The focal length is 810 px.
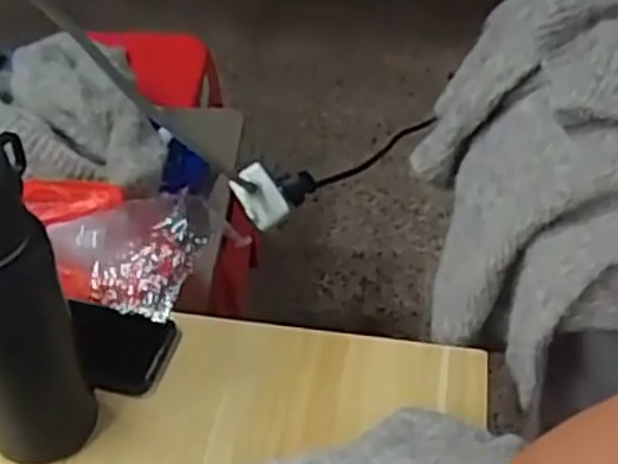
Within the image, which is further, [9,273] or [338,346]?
[338,346]

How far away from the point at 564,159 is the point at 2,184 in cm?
38.2

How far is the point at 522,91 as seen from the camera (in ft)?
2.26

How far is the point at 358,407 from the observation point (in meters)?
0.66

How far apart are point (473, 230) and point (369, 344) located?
0.412 ft

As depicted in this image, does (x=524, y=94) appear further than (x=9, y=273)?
Yes

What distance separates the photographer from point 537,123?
638mm

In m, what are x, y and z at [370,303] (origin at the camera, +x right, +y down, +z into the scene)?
(0.119, 0.141, 1.595)

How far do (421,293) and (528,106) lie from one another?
3.155 feet

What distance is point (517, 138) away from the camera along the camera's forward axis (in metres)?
0.65

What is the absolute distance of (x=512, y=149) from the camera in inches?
25.73

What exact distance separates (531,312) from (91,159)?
0.55 m

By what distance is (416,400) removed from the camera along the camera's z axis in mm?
658

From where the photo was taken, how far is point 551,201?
581mm

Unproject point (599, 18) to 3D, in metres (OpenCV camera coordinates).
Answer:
(0.214, -0.157, 0.639)

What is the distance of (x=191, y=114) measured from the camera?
1.19 metres

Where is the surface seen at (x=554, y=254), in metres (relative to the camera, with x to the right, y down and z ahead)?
(0.171, 0.017, 0.584)

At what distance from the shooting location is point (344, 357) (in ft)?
2.18

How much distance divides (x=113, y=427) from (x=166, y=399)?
0.152ft

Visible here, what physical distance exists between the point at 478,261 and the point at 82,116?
0.51 meters
